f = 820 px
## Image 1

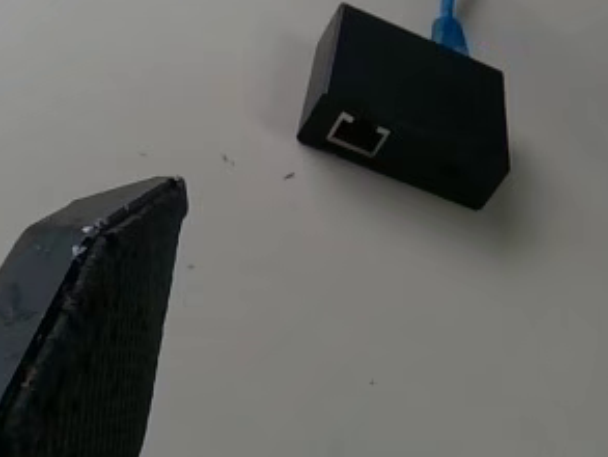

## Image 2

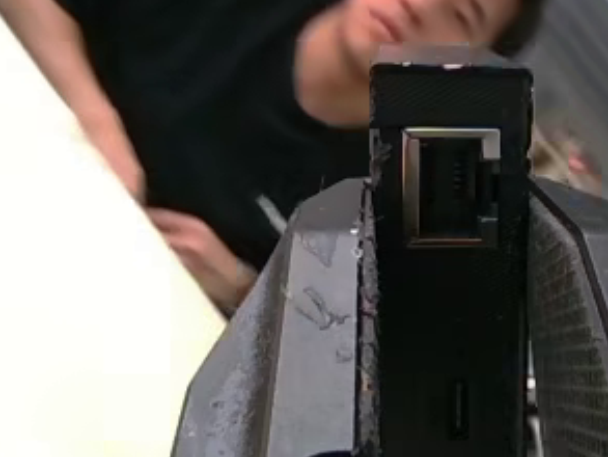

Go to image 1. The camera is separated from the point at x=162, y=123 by 20.0 centimetres.
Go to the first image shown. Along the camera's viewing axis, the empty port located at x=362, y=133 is 21.1 centimetres out.
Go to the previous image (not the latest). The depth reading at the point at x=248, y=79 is 22.1 centimetres.
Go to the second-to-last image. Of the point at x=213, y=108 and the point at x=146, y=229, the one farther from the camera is the point at x=213, y=108.
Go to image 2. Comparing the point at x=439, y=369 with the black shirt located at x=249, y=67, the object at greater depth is the black shirt located at x=249, y=67.
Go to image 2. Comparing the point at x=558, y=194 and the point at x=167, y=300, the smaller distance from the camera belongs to the point at x=558, y=194.
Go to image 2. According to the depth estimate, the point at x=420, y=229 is 9.8 centimetres from the camera.
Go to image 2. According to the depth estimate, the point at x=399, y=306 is 9.9 centimetres from the camera.
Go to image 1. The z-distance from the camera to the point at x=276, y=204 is 19.8 centimetres.
